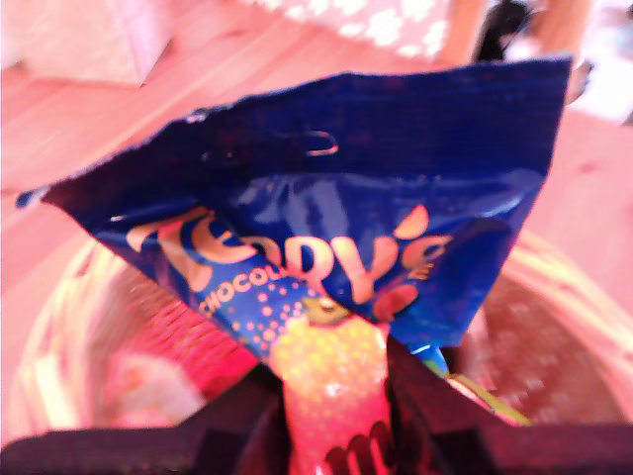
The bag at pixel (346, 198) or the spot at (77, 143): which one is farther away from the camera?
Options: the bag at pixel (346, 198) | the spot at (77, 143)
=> the spot at (77, 143)
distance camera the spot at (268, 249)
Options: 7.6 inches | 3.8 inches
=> 3.8 inches
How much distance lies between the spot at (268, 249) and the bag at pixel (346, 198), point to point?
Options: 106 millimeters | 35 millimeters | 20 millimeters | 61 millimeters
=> 20 millimeters
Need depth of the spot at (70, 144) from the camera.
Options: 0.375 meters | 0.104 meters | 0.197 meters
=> 0.375 meters
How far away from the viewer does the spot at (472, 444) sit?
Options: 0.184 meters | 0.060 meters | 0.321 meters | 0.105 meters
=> 0.060 meters
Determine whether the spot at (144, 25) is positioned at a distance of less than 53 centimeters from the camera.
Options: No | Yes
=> Yes
